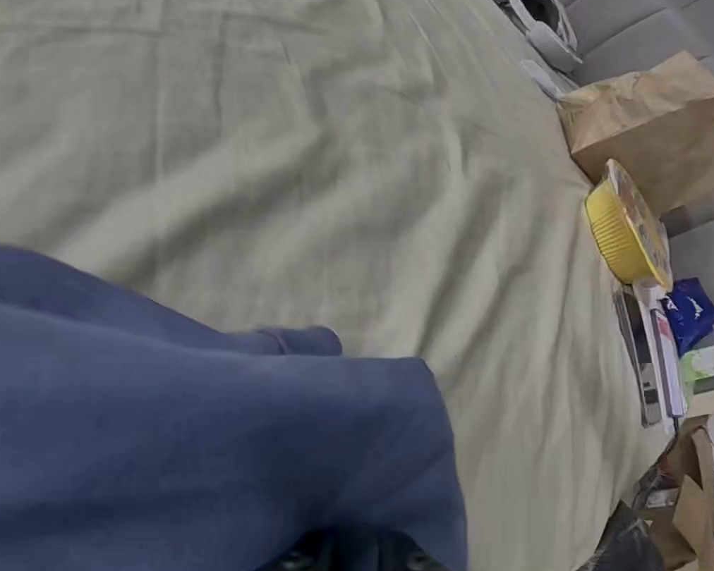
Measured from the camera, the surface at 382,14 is fourteen inches away.
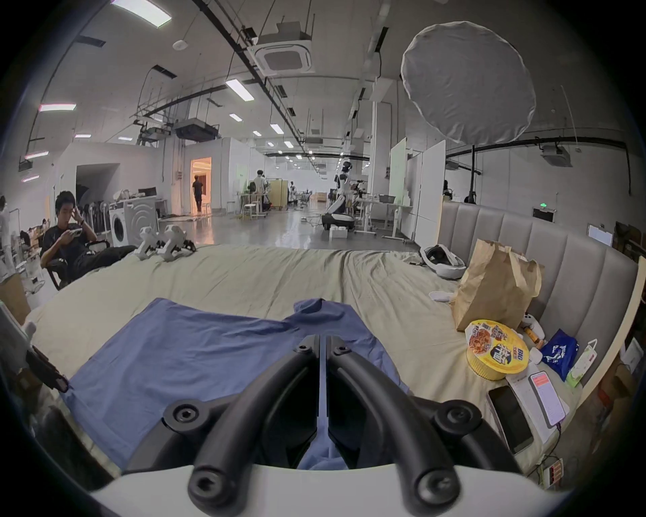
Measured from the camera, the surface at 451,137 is thirty-five inches away.
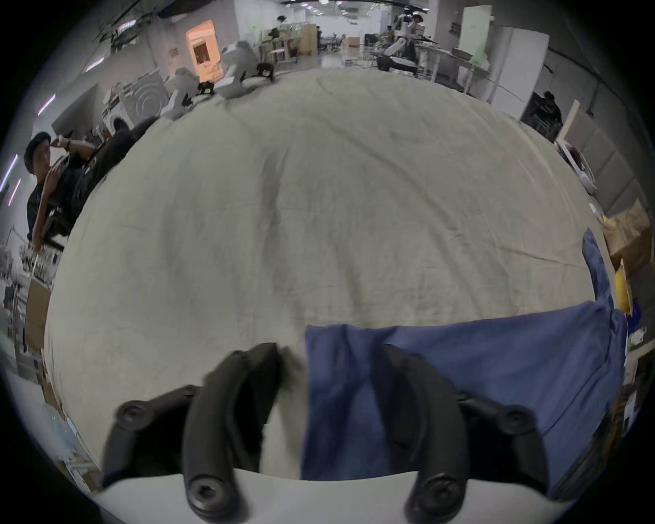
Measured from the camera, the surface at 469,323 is five inches away.
